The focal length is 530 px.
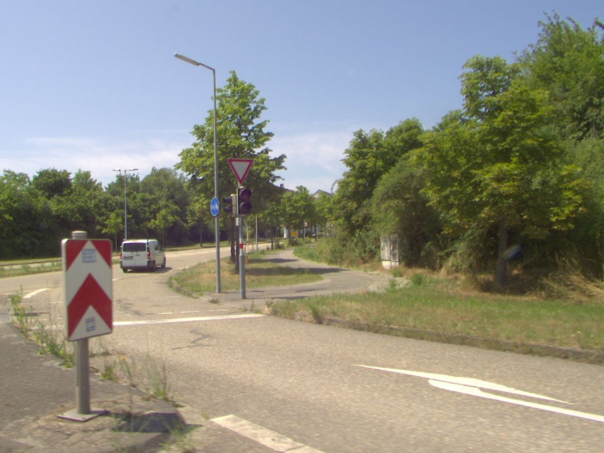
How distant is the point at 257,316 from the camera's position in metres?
12.0

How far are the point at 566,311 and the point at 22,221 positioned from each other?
61.3 meters

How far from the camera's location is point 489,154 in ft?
52.2

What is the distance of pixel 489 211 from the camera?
1538cm

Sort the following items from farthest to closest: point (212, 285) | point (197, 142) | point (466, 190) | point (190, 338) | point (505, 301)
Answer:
1. point (197, 142)
2. point (212, 285)
3. point (466, 190)
4. point (505, 301)
5. point (190, 338)

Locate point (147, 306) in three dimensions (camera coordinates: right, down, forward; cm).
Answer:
(-419, 208, 1393)

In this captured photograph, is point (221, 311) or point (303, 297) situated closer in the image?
point (221, 311)

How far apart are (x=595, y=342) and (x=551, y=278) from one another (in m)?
9.57

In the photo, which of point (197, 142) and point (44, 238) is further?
point (44, 238)

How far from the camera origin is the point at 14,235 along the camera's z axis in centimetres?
5792

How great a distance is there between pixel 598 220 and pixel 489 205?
2.59m

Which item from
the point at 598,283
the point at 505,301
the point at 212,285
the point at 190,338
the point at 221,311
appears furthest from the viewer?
the point at 212,285

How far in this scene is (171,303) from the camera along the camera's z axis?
1479cm

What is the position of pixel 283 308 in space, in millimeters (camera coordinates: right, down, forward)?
(-434, 1779, 12056)

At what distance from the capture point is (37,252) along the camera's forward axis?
59260 millimetres

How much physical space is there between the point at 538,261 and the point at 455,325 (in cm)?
982

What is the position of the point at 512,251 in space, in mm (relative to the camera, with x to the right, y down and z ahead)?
(7020, 853, 19340)

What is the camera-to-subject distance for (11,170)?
61188 mm

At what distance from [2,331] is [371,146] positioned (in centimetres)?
2321

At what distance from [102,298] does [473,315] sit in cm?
832

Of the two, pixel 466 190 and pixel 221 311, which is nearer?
pixel 221 311

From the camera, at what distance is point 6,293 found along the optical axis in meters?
17.7

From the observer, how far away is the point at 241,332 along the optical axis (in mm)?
9639
